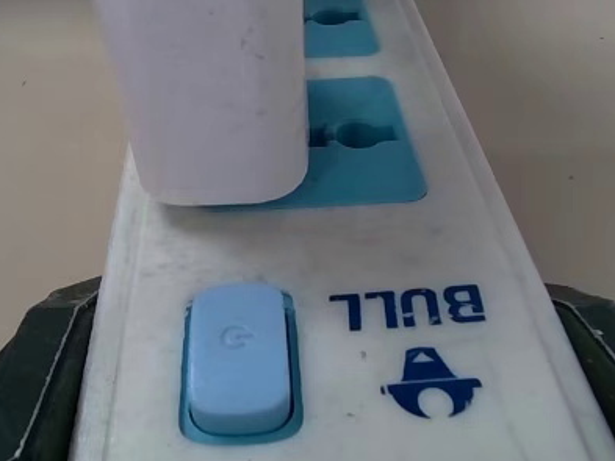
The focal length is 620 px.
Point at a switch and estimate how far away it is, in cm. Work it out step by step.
Location: (238, 386)
Endpoints: (238, 283), (238, 435)
Size in the image = 435 − 283 = 152 px
True size ≈ 1.7 cm
Distance from the camera = focal length × true size / size in the image = 620 × 1.7 / 152 = 6.9 cm
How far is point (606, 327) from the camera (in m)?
0.072
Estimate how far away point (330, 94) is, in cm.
10.0
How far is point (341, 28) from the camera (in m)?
0.115
